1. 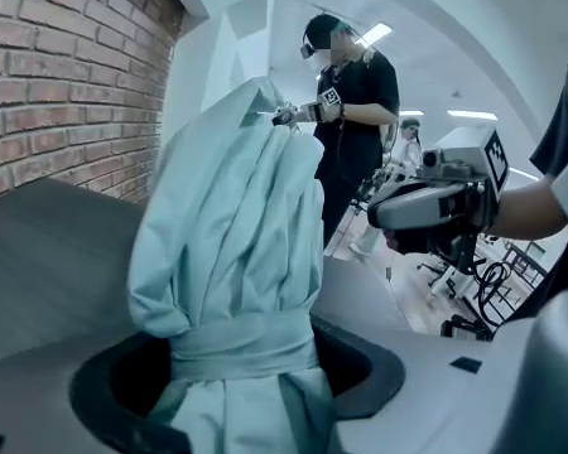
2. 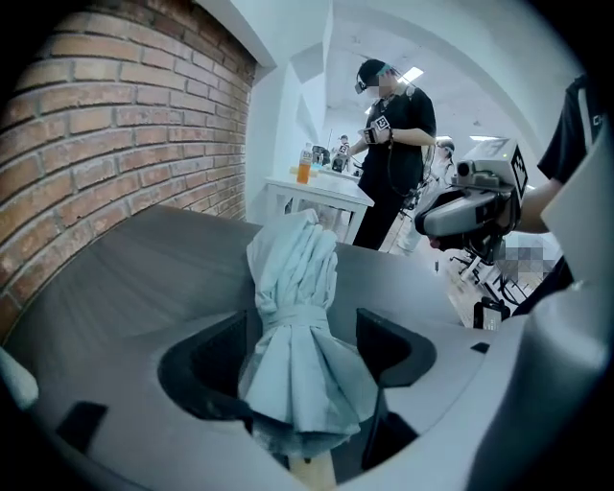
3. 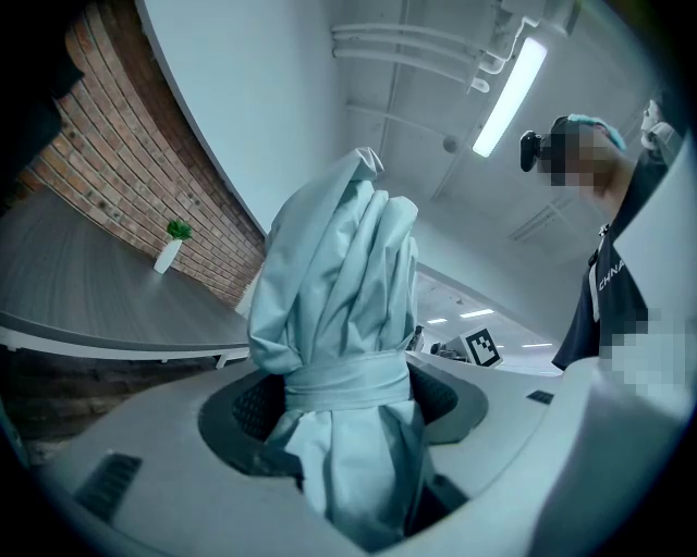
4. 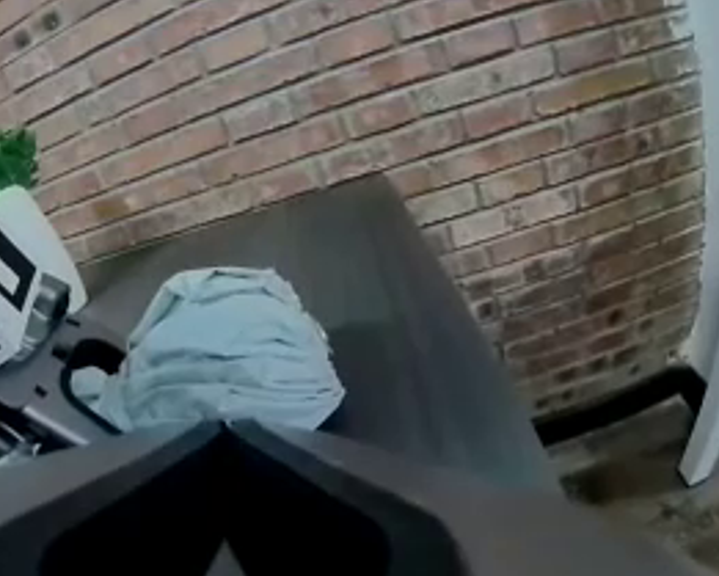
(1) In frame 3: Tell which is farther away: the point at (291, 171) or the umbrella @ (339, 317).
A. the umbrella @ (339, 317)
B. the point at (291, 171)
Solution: B. the point at (291, 171)
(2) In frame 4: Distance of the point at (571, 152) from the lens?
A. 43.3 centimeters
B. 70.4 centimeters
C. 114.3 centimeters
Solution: B. 70.4 centimeters
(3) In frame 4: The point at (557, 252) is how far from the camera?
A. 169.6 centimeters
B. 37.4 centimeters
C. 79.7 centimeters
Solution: C. 79.7 centimeters
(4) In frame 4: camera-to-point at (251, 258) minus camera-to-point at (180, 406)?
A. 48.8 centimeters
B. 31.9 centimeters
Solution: B. 31.9 centimeters
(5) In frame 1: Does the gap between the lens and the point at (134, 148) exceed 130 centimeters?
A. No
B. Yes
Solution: A. No
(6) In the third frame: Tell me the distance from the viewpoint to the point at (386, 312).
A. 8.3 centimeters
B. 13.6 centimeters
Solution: A. 8.3 centimeters
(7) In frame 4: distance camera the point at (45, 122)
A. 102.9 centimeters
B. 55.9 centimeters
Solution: B. 55.9 centimeters
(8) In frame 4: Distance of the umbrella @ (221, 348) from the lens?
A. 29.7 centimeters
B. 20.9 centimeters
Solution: B. 20.9 centimeters
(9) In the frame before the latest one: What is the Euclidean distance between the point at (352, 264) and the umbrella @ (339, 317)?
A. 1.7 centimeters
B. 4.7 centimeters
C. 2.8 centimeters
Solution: C. 2.8 centimeters
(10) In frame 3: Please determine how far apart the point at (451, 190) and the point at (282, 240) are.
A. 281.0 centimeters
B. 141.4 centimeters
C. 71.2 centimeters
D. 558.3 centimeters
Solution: A. 281.0 centimeters
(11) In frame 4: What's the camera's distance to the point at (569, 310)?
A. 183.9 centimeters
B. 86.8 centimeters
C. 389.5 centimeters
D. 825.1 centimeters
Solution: B. 86.8 centimeters
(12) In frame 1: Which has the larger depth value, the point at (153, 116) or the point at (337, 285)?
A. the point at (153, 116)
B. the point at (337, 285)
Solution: A. the point at (153, 116)
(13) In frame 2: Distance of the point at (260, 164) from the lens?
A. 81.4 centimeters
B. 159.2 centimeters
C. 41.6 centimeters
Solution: A. 81.4 centimeters
